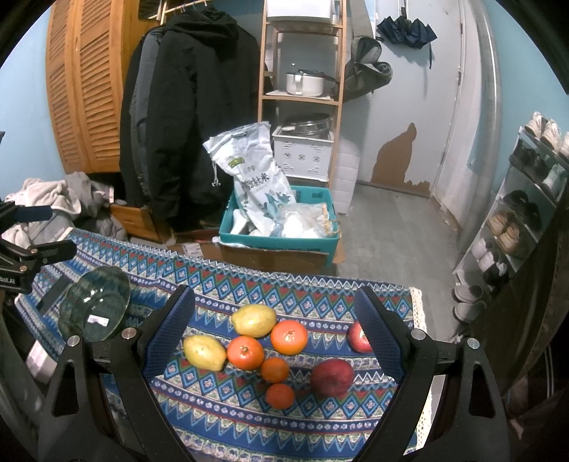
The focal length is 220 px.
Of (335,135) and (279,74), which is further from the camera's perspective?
(279,74)

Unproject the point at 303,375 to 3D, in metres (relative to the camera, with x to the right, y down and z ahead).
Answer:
(0.051, 0.261, 0.329)

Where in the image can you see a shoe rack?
(515,220)

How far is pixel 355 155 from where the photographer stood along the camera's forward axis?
1059 millimetres

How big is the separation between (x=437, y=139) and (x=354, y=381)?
1.74m

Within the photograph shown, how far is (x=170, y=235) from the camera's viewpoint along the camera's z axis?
1.10 meters

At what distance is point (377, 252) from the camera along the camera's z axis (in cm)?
107.3

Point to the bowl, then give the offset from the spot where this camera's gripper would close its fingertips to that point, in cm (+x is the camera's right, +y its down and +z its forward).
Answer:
[94, 307], offset (-45.9, 16.1, 26.1)

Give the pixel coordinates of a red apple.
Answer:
[332, 376]

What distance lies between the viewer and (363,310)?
0.10 m

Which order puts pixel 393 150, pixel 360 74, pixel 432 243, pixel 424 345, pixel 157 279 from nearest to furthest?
pixel 424 345, pixel 157 279, pixel 360 74, pixel 432 243, pixel 393 150

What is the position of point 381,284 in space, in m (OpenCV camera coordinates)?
(0.243, 0.125, 0.450)

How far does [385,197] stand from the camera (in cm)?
150.7

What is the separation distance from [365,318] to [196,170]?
2.488 ft

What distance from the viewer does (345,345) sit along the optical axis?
0.37m

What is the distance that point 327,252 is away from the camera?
64.2 cm

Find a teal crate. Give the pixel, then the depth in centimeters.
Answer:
(277,242), 62.1 centimeters

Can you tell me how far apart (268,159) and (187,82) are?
37.8 centimetres

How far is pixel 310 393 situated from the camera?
0.986ft

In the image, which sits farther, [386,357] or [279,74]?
[279,74]

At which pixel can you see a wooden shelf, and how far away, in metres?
(302, 100), 0.682 metres

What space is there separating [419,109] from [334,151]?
109.1 centimetres
